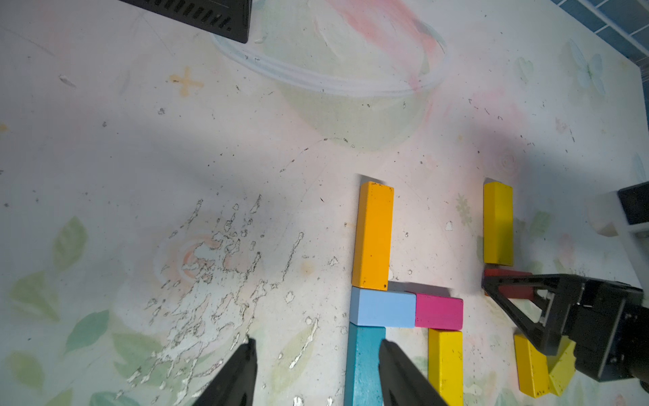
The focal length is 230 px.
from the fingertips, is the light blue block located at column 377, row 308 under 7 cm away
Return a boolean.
false
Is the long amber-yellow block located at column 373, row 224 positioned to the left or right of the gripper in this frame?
right
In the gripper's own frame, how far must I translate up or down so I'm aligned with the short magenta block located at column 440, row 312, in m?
0.091 m down
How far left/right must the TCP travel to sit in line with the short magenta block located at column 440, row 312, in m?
0.117 m right
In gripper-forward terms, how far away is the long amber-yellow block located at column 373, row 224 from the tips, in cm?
about 11.4 cm
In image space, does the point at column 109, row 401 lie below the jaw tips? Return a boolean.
true
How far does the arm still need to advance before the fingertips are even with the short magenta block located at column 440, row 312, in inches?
about 3.6 in
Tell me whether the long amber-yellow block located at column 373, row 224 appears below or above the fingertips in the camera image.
above
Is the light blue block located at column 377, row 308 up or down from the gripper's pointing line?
down
